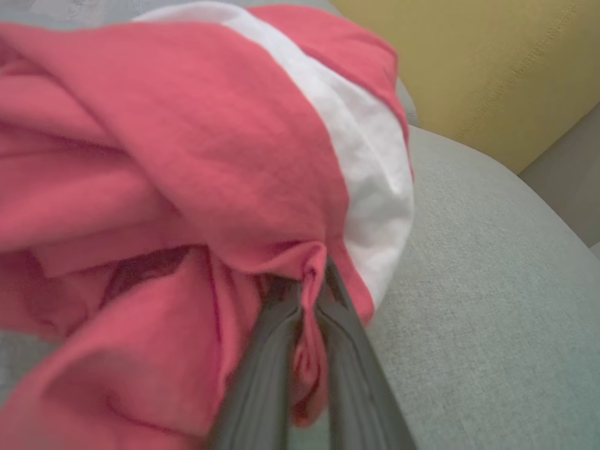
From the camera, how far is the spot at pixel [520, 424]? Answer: I'd estimate 14.2 cm.
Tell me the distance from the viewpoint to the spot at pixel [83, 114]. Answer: Close to 6.8 cm.
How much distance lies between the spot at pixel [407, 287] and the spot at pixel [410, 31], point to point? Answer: 76.3 cm
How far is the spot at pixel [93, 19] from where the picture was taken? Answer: Around 20.8 cm.
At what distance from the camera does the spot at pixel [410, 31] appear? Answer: It's about 71.4 cm away.
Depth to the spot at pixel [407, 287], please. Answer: 16.0 cm or so.
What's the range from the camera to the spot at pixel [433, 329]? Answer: 15.0 cm.
